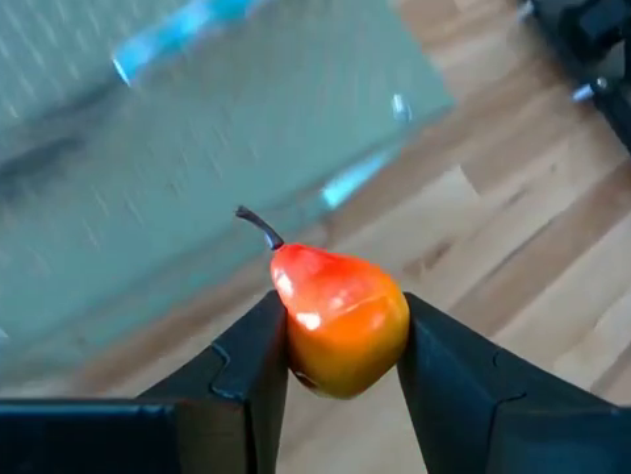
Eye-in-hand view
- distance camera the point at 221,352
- 7.1 centimetres
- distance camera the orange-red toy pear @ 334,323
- 8.4 centimetres
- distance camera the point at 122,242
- 13.3 centimetres
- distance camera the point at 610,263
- 41.2 centimetres
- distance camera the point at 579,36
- 44.7 centimetres
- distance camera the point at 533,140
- 41.8 centimetres
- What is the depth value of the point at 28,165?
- 12.7 centimetres
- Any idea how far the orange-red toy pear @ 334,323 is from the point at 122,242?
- 8.3 centimetres
